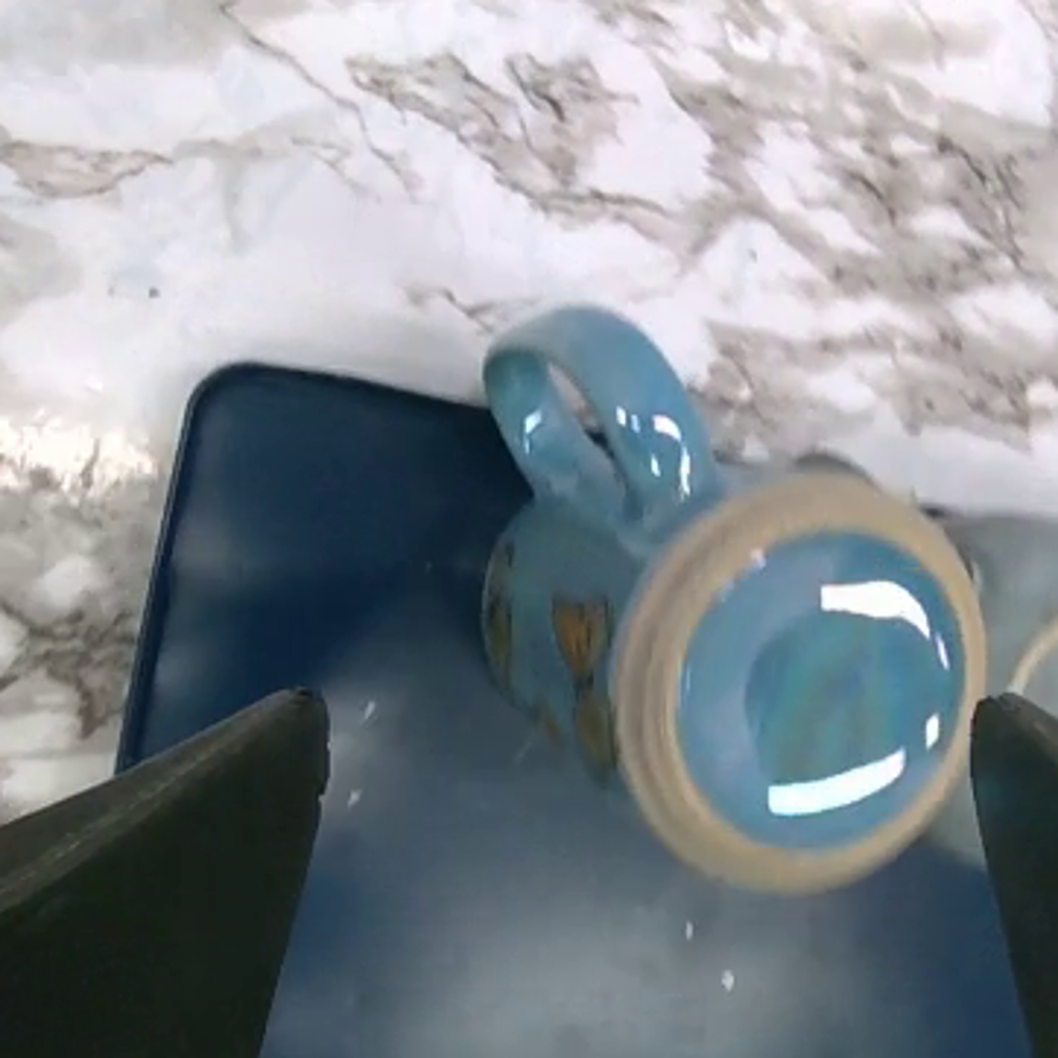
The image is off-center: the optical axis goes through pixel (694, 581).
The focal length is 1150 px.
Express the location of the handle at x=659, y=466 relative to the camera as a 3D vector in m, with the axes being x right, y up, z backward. [-0.007, 0.022, -0.223]
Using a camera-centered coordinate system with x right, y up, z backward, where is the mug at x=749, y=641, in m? [0.010, -0.011, -0.216]
